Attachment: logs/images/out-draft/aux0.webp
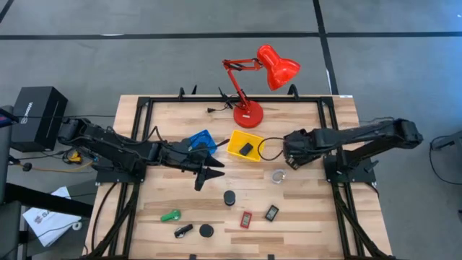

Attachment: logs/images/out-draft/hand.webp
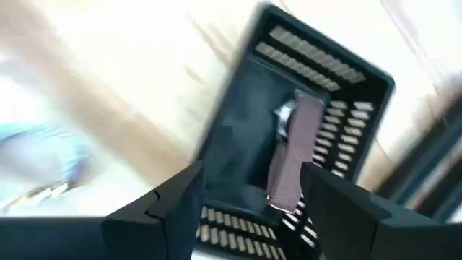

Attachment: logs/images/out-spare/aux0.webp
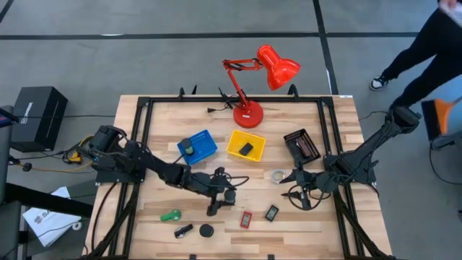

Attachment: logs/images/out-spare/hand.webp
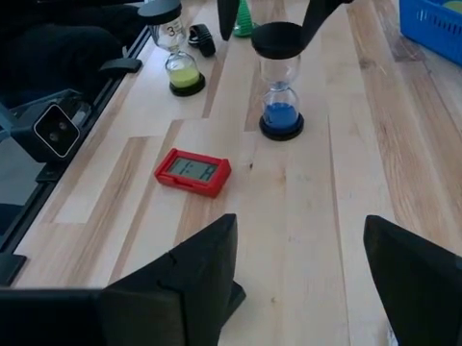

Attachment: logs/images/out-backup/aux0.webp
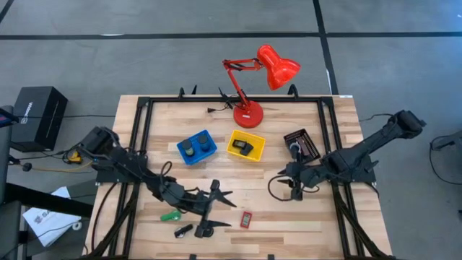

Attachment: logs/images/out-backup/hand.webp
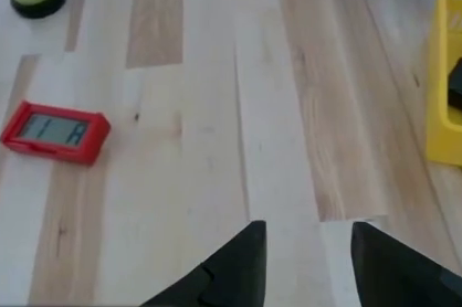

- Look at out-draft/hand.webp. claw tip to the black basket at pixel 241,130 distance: 8.9 cm.
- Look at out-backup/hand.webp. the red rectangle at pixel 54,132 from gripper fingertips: 22.2 cm.
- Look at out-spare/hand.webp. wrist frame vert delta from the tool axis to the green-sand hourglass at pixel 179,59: 5.5 cm up.
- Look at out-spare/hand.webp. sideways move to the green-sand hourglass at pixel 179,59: 12.0 cm left.
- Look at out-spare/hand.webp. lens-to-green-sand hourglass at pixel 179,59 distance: 37.0 cm.
